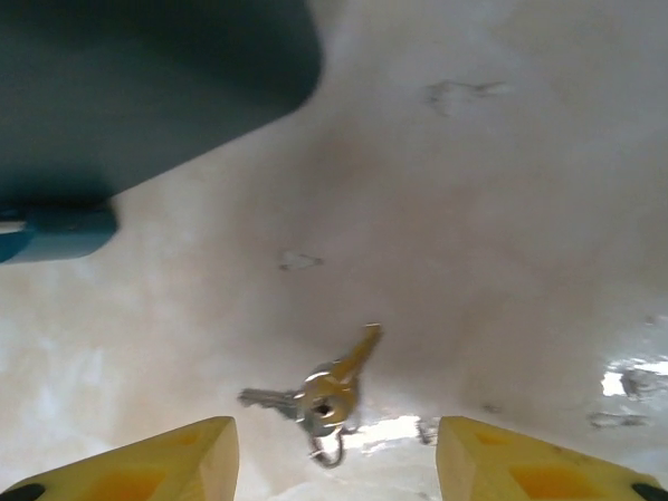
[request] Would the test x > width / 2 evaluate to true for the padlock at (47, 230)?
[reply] No
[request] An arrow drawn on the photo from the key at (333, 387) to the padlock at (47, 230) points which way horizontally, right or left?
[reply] Left
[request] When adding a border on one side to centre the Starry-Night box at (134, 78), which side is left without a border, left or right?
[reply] Right
